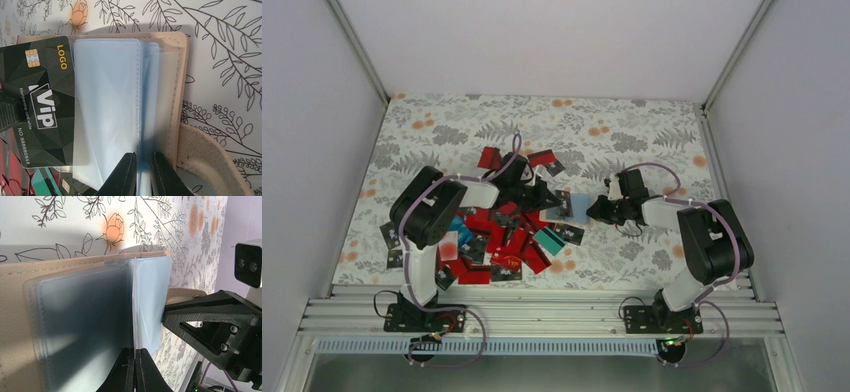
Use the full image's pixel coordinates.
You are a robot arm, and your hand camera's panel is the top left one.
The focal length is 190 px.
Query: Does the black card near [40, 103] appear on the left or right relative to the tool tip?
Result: Hmm, left.
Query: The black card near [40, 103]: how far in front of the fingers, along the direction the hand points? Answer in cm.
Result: Approximately 3.5 centimeters.
